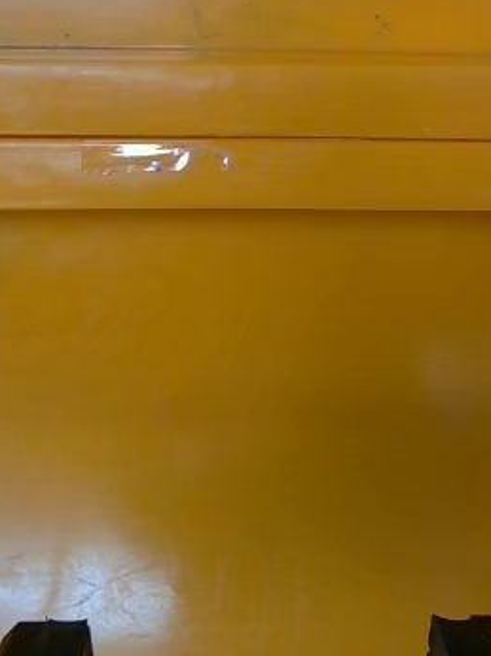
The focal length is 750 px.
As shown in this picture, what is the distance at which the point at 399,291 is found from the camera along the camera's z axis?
235 mm

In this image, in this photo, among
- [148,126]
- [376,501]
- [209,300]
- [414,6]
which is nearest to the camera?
[148,126]

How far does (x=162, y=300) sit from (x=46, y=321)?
0.119ft

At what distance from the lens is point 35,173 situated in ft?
0.55

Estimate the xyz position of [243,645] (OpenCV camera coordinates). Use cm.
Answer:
(-0.1, 11.4, 27.4)

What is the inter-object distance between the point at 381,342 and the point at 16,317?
115 millimetres

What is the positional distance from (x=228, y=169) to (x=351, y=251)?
0.07 m

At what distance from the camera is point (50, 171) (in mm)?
167

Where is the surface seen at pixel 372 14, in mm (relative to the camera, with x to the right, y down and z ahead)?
(36, -90, 208)

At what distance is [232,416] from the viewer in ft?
0.81

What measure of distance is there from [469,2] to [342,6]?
3.7 centimetres

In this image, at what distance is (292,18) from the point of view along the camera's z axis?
0.21 metres

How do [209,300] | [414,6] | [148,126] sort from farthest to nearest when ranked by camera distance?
[209,300] > [414,6] > [148,126]

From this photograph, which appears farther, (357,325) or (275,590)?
(275,590)

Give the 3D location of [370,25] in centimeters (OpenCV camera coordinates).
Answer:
(3.6, -8.7, 20.9)

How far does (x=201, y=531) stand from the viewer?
0.848 ft

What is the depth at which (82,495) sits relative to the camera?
0.25 m

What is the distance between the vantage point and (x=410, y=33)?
210mm

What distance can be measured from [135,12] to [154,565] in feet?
0.59

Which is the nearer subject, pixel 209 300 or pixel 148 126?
pixel 148 126

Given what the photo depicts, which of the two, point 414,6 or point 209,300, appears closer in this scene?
point 414,6

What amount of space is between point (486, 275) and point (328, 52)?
0.09 m

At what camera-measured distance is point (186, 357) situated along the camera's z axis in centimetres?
23.8
